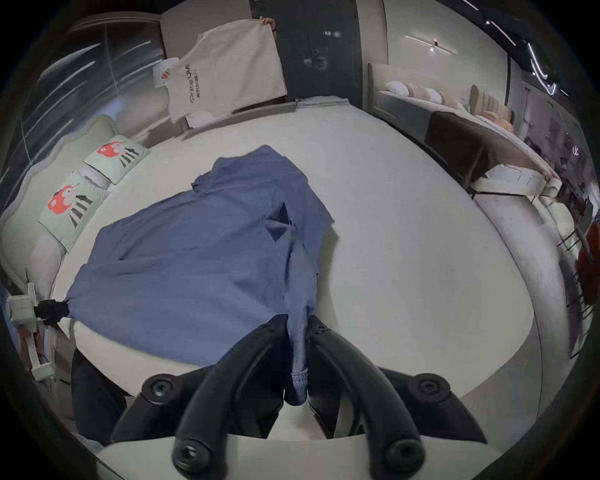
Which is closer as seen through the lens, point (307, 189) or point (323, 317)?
point (323, 317)

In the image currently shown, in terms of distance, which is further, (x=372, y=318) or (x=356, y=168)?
(x=356, y=168)

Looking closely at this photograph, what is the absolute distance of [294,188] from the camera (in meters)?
0.27

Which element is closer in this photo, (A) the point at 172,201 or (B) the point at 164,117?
(A) the point at 172,201

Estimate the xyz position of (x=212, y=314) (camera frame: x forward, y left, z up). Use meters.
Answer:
(0.162, 0.092, -0.077)

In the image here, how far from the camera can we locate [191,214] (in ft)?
0.91

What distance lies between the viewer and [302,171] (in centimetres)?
33.0

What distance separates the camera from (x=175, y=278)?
0.645 feet

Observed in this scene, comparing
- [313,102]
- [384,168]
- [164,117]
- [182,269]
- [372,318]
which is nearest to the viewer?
[372,318]

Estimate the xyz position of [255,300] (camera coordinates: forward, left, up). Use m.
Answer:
(0.165, 0.044, -0.058)

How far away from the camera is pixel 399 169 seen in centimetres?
31.2

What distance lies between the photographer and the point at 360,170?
0.32m

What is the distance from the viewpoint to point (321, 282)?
0.626 feet

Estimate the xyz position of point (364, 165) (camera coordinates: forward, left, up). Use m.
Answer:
(0.326, -0.130, 0.153)

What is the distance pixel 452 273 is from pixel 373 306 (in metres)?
0.12

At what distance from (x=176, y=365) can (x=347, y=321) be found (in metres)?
0.20

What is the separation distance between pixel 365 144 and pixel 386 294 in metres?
0.38

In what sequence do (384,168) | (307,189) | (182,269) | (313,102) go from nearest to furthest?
(182,269), (307,189), (384,168), (313,102)

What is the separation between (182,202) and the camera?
1.017 ft

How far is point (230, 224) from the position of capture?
24.3cm

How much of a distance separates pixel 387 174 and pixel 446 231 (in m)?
0.16

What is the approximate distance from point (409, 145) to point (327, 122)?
301 mm

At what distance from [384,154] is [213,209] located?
0.38m
